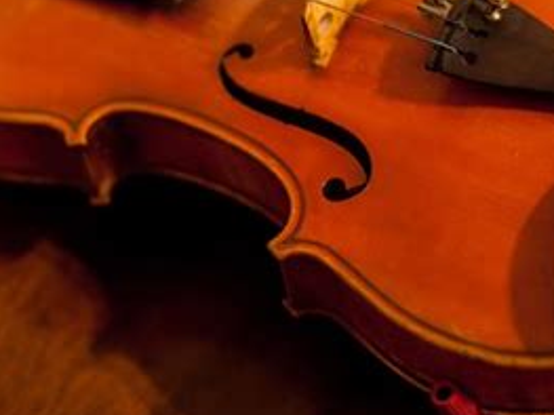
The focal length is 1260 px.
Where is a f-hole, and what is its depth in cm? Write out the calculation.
Pixel: (302, 123)
Edge pixels: (222, 57), (367, 184)
Size in pixels = √((367 − 222)² + (184 − 57)²) = 193 px
Actual size ≈ 6.1 cm
Depth = focal length × actual size / size in pixels = 1260 × 6.1 / 193 = 39.8 cm
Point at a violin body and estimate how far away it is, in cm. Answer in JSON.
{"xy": [416, 123], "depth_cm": 38.6}
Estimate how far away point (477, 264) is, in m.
0.355
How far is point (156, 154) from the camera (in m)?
0.444
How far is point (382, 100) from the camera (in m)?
0.395
